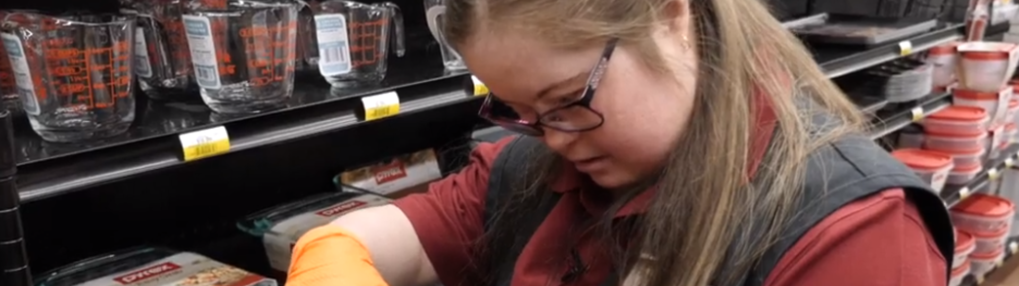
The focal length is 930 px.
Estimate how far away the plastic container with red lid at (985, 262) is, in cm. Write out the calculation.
Opposite edges: (970, 260), (1004, 255)
Physical size ≈ 12.4 cm
Size in pixels = √((1004 - 970)² + (260 - 255)²) = 34 px
Depth = focal length × physical size / size in pixels = 930 × 12.4 / 34 = 339.2 cm
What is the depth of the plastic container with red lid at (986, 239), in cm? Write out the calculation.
Opposite edges: (968, 231), (1009, 229)
Physical size ≈ 14.4 cm
Size in pixels = √((1009 - 968)² + (231 - 229)²) = 41 px
Depth = focal length × physical size / size in pixels = 930 × 14.4 / 41 = 326.6 cm
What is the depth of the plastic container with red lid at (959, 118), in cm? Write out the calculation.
Opposite edges: (923, 118), (986, 122)
Physical size ≈ 20.3 cm
Size in pixels = √((986 - 923)² + (122 - 118)²) = 63 px
Depth = focal length × physical size / size in pixels = 930 × 20.3 / 63 = 299.7 cm
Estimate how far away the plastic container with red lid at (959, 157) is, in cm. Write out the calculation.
Opposite edges: (934, 150), (983, 148)
Physical size ≈ 16.1 cm
Size in pixels = √((983 - 934)² + (150 - 148)²) = 49 px
Depth = focal length × physical size / size in pixels = 930 × 16.1 / 49 = 305.6 cm
